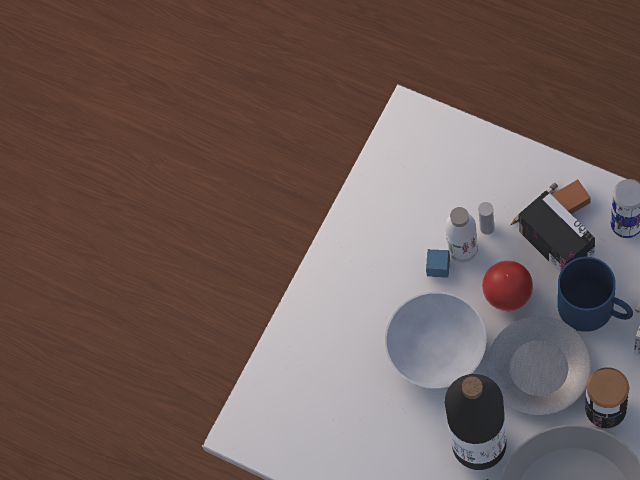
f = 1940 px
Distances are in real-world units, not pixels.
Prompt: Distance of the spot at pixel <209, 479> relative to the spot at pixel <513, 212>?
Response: About 1.05 metres.

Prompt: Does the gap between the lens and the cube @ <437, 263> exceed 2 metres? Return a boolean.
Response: True

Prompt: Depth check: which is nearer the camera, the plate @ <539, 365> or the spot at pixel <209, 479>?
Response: The plate @ <539, 365>.

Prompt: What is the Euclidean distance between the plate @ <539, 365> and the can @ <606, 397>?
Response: About 0.18 metres.

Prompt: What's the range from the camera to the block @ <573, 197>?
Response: About 3.24 metres.

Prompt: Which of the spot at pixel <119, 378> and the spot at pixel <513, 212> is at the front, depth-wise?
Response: The spot at pixel <513, 212>.

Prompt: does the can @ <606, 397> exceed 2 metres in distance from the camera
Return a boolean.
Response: True

